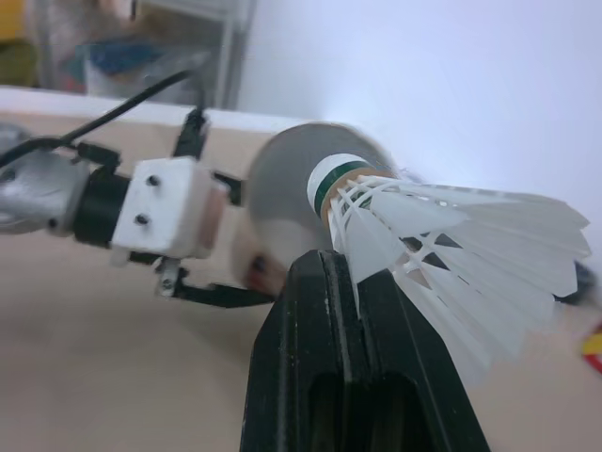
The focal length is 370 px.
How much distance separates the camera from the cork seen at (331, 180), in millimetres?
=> 119 millimetres
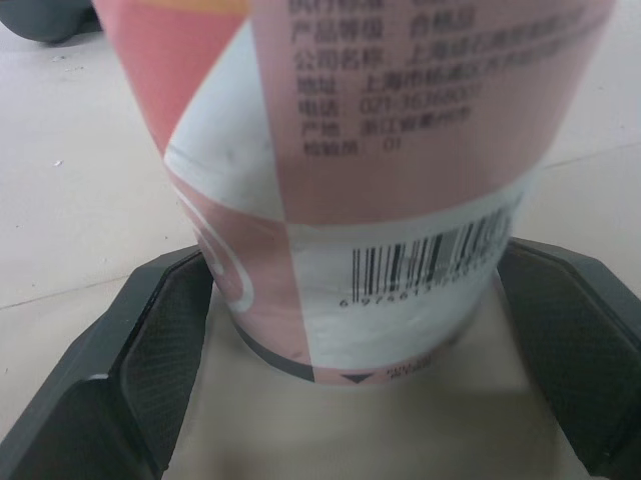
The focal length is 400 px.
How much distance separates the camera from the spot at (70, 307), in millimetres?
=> 103 millimetres
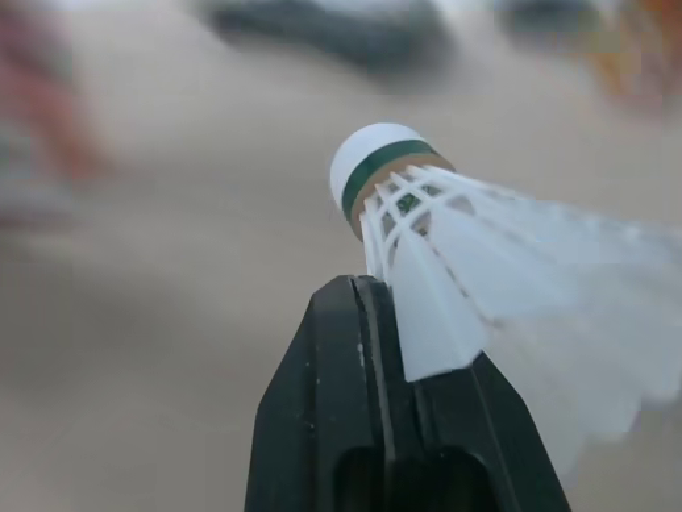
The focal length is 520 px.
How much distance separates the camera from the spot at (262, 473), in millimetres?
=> 59 millimetres
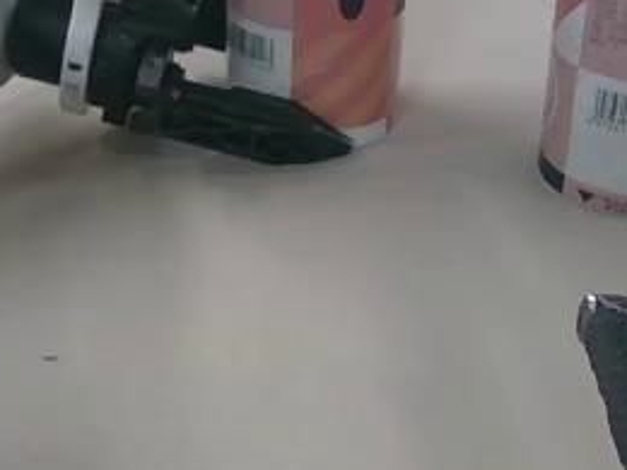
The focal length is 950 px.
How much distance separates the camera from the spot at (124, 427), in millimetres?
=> 272 millimetres
